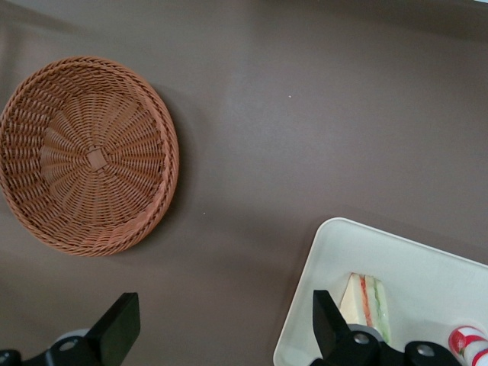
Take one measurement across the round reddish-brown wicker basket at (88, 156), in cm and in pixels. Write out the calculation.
Physical size ≈ 29.0 cm
Opposite edges: (89, 57), (89, 255)
Apparent size = 255 - 57 = 198 px
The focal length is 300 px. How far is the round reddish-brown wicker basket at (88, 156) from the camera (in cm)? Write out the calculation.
Distance = focal length × physical size / apparent size = 300 × 29.0 / 198 = 43.9 cm
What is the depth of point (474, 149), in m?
0.412
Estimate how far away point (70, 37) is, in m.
0.483
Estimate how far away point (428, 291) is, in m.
0.429
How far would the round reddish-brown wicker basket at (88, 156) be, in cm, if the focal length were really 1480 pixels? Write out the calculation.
Distance = focal length × physical size / apparent size = 1480 × 29.0 / 198 = 216.8 cm
